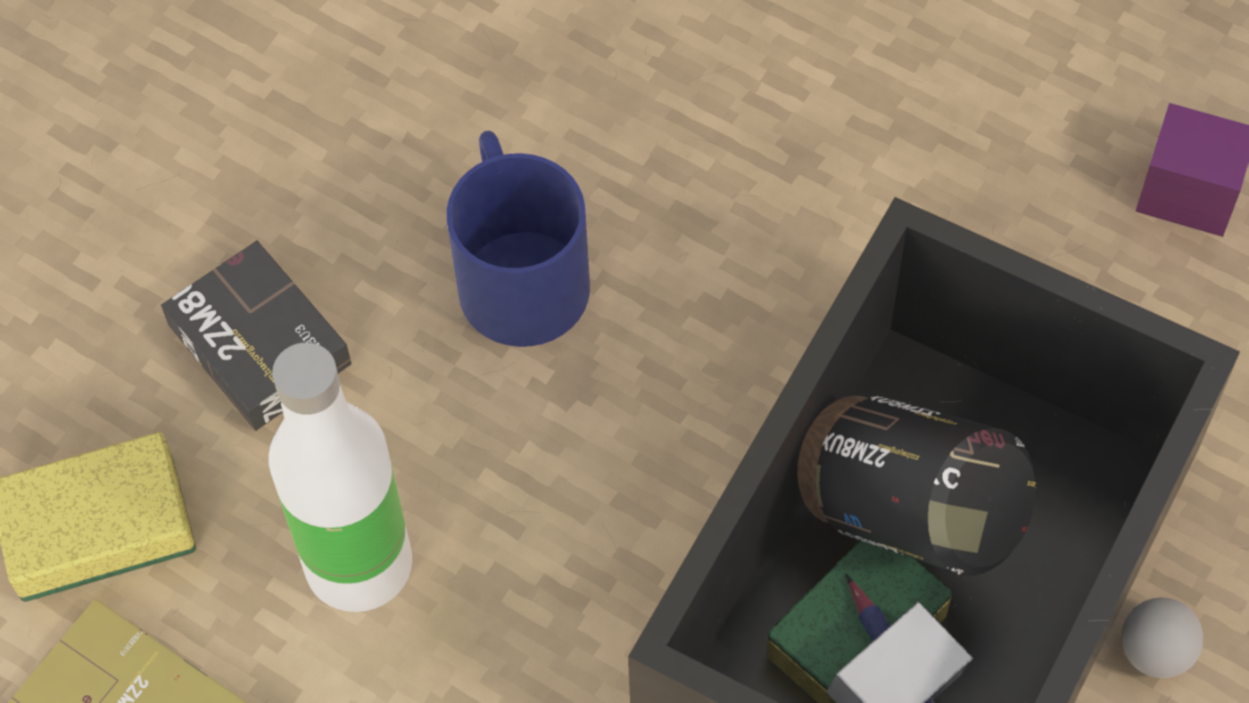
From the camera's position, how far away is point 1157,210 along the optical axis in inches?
58.63

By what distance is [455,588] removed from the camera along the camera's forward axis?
1395mm

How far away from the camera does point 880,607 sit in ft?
4.41

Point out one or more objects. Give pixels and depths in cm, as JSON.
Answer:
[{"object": "sponge", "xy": [834, 614], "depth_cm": 134.4}, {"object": "block", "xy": [1195, 169], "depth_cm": 145.1}]

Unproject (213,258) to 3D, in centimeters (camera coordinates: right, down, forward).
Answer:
(-24.3, -5.5, 149.6)

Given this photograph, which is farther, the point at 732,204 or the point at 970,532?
the point at 732,204

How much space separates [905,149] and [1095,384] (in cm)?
21.0

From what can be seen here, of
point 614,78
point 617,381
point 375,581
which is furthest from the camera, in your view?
point 614,78

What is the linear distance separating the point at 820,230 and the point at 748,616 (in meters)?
0.25

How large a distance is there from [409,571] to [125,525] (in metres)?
0.16

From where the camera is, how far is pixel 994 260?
134.8cm

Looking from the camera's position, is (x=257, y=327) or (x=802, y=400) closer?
(x=802, y=400)

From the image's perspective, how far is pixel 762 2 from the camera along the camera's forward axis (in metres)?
1.57

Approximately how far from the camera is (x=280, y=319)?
1445 millimetres

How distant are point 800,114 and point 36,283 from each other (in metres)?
0.47

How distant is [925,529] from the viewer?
1269 mm

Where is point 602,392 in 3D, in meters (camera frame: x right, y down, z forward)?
(-0.013, 0.023, 1.450)

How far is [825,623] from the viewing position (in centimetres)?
134.2
